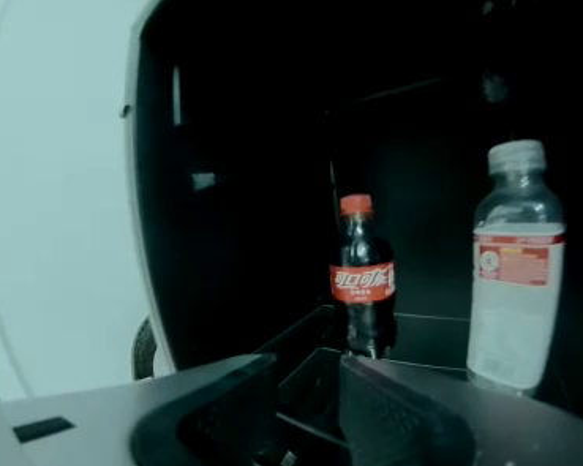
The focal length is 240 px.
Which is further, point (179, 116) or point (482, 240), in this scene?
point (179, 116)

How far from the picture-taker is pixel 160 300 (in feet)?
0.61

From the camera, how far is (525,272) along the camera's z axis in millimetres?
107

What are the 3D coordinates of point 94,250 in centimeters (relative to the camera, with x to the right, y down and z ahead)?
(-56.4, 4.4, 58.1)

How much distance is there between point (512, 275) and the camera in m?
0.11

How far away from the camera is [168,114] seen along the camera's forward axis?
19.9 centimetres

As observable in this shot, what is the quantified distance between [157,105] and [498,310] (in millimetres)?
319

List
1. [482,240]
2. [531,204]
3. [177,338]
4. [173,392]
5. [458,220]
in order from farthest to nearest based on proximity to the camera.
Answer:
[458,220] → [177,338] → [482,240] → [531,204] → [173,392]

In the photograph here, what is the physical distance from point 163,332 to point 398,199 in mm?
343

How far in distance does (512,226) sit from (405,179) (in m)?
0.23

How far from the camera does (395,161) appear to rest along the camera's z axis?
1.094 ft

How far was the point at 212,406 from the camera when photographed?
61 mm

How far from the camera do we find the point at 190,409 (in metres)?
0.06

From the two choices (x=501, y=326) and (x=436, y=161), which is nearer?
(x=501, y=326)

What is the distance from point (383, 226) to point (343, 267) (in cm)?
18.0

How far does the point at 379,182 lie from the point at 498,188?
23.2 centimetres

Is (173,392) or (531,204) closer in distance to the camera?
(173,392)

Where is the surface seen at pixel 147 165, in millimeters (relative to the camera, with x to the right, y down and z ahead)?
(-123, -58, 187)

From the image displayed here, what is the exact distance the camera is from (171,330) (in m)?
0.19

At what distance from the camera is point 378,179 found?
356 millimetres

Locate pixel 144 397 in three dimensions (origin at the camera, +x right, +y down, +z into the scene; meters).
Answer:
(-0.042, 0.046, 0.054)

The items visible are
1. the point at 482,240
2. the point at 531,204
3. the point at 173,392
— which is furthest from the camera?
the point at 482,240

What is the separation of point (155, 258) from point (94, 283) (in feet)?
1.97
